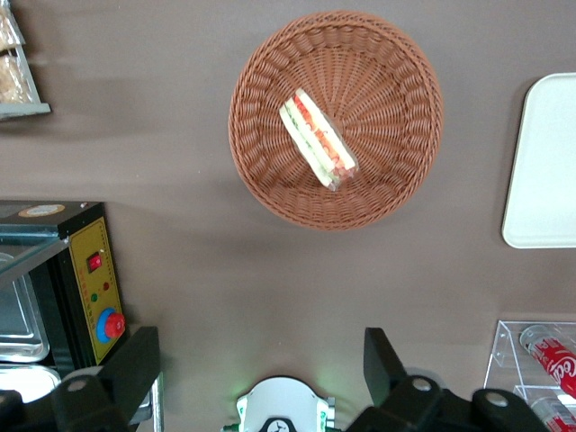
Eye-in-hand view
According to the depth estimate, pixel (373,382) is 13.1cm from the camera.
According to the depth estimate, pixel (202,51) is 50.4cm from the camera.
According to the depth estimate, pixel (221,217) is 59.0cm from the camera.
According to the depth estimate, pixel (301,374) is 69.5cm from the camera.
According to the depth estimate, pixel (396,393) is 10.0cm from the camera.
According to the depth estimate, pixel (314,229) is 58.7cm from the camera.
